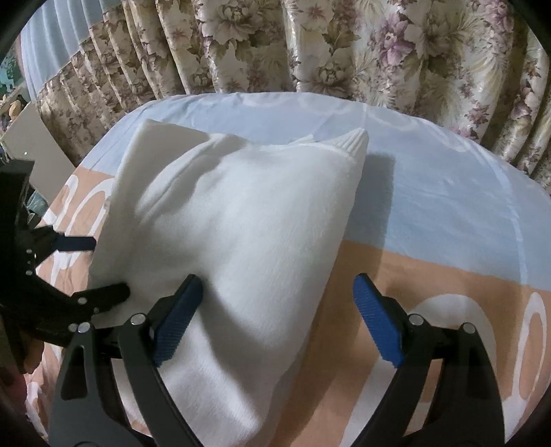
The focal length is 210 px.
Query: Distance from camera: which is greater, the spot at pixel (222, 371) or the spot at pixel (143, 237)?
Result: It's the spot at pixel (143, 237).
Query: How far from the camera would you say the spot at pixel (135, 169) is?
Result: The camera is 0.143 m from the spot at pixel (135, 169).
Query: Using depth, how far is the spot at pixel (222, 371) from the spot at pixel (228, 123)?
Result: 0.290 m
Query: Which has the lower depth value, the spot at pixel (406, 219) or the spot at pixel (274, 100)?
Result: It looks like the spot at pixel (406, 219) is nearer.
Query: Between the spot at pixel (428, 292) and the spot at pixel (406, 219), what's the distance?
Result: About 0.068 m apart.
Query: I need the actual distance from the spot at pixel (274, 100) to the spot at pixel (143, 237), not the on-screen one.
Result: ~0.277 m
